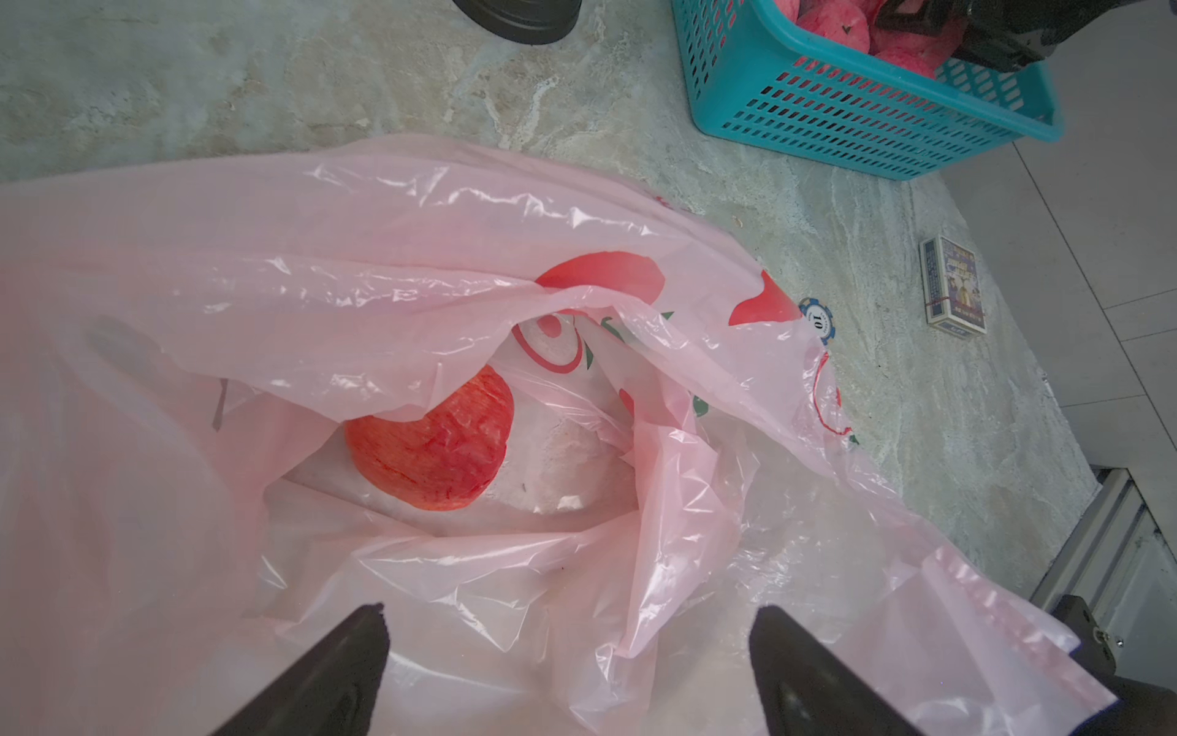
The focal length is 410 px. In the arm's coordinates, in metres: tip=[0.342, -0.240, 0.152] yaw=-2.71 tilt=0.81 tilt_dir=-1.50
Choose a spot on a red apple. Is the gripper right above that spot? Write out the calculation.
Red apple: pixel (433, 446)
Where the gripper would land: (485, 556)
Gap right in the picture ≈ -0.031 m
Gap up in the picture ≈ 0.044 m
Picture right, in the arm's axes = (cos(yaw), sin(yaw)) = (cos(-2.71), sin(-2.71)) = (-0.908, -0.418)
Picture up, in the arm's axes = (-sin(yaw), cos(yaw)) = (0.418, -0.908)
Move = gap right × picture right + gap up × picture up = -0.031 × (-0.908, -0.418) + 0.044 × (0.418, -0.908) = (0.047, -0.027) m
Target = tip + move = (0.342, -0.240) + (0.047, -0.027) = (0.389, -0.267) m
Distance to move = √(0.047² + (-0.027)²) = 0.054 m
Lined up (within 0.02 m)? 0.054 ≥ 0.02, so no
